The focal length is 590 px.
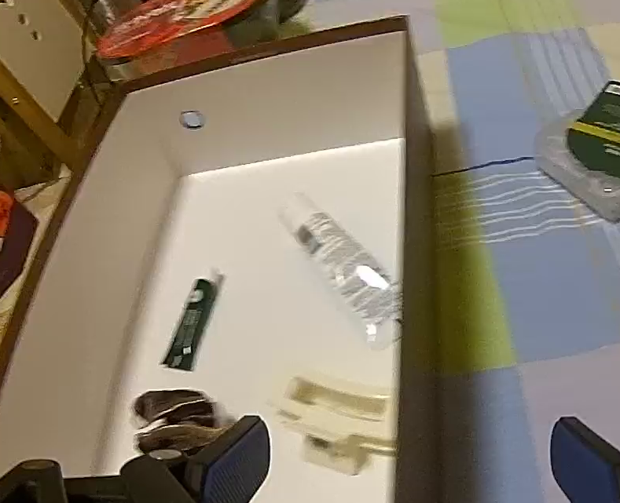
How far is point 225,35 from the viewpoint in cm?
52.8

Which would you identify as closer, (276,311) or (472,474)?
(472,474)

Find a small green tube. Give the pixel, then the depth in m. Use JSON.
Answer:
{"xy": [193, 318], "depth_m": 0.403}

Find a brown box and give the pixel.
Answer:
[416,137]

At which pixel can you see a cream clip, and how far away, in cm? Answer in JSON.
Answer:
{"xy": [337, 412], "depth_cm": 31.4}

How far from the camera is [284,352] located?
0.371m

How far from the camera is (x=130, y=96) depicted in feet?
1.454

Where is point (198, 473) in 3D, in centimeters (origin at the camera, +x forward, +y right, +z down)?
(10.6, -2.3, 4.2)

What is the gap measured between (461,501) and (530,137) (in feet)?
0.925

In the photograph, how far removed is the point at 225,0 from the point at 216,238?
0.248 meters

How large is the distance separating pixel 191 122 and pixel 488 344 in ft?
0.967

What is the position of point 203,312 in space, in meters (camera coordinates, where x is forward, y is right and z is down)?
(0.405, -0.075, 0.042)

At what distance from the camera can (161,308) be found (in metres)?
0.428

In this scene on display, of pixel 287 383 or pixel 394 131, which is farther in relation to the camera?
pixel 394 131

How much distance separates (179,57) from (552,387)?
44.5 centimetres

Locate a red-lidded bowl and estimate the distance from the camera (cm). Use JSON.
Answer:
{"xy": [188, 12], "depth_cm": 54.8}

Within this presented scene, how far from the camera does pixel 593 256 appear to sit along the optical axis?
34.4 cm

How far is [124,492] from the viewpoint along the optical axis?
0.091m

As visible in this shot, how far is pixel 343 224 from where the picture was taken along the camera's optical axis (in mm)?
421

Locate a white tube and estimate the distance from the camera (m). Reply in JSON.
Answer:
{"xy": [341, 267], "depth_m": 0.376}

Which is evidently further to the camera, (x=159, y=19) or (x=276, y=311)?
(x=159, y=19)

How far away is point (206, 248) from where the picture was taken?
0.454m
